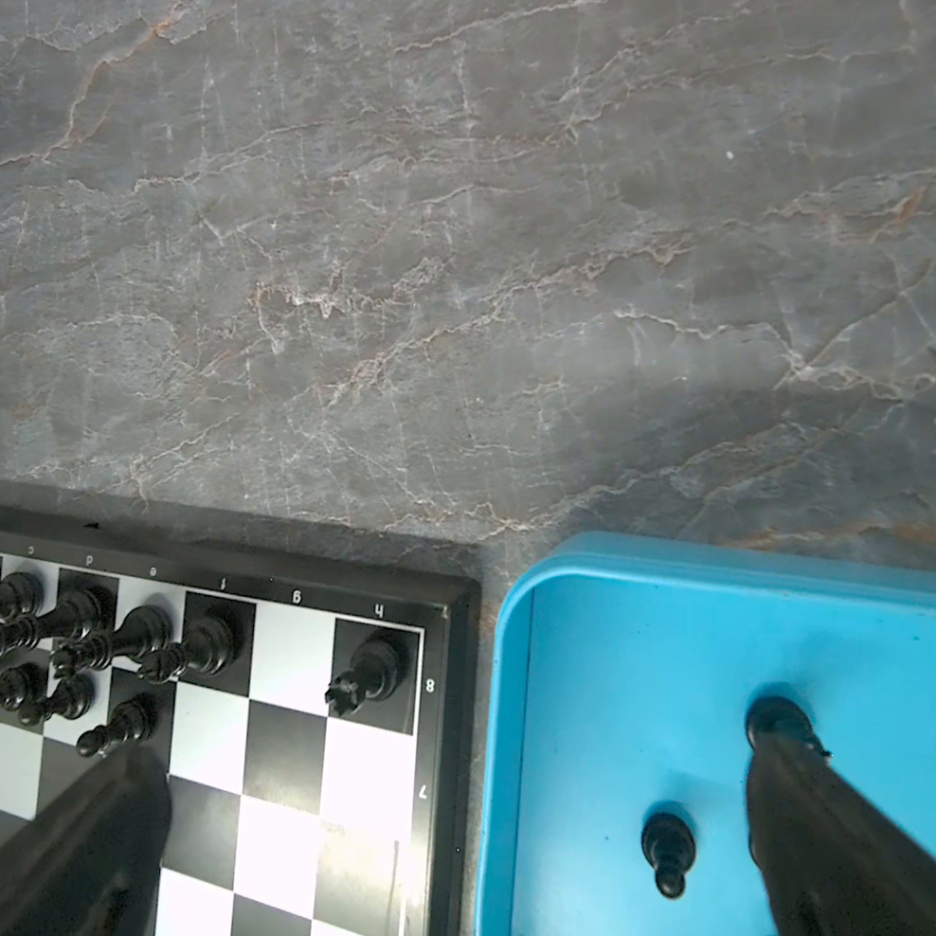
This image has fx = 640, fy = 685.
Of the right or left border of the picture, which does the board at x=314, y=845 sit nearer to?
left

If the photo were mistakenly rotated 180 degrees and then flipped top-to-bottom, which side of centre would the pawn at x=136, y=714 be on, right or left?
right

